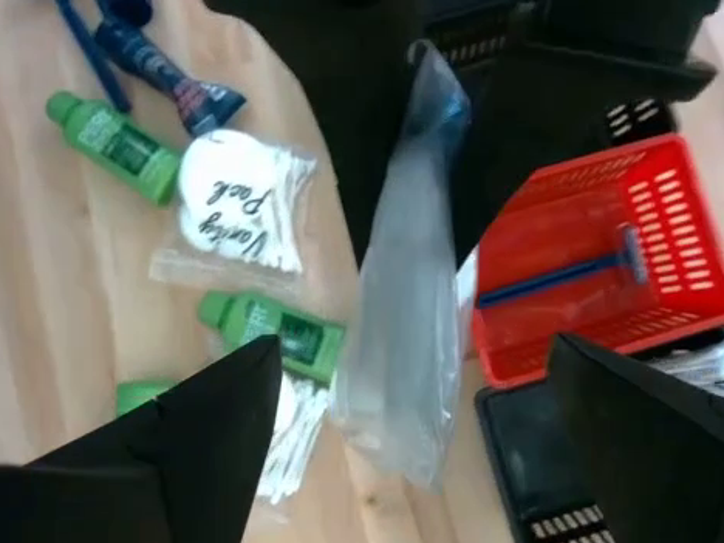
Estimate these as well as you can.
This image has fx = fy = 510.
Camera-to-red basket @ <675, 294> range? The camera is 0.324 m from the red basket @ <675, 294>.
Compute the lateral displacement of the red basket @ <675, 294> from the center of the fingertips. 0.181 m right to line up with the red basket @ <675, 294>.
